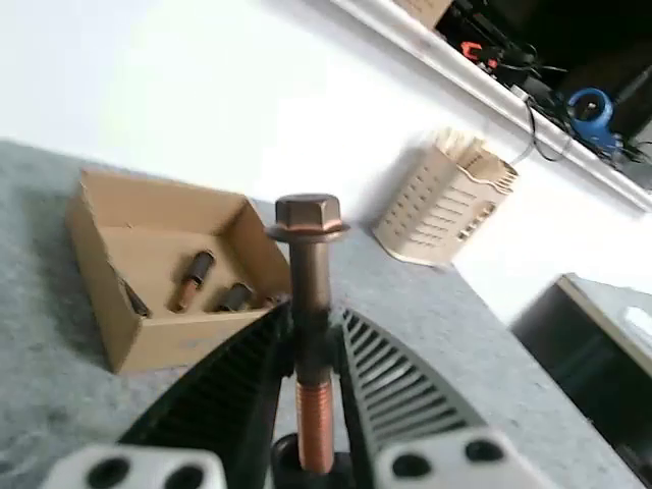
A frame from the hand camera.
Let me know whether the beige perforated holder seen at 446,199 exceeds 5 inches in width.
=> yes
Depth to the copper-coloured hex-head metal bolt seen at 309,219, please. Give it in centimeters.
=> about 10.8 centimeters
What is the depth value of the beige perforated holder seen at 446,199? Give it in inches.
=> about 26.2 inches
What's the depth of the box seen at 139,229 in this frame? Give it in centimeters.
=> about 41.0 centimeters
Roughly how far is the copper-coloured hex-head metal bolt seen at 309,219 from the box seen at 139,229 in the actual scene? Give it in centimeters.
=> about 34.4 centimeters
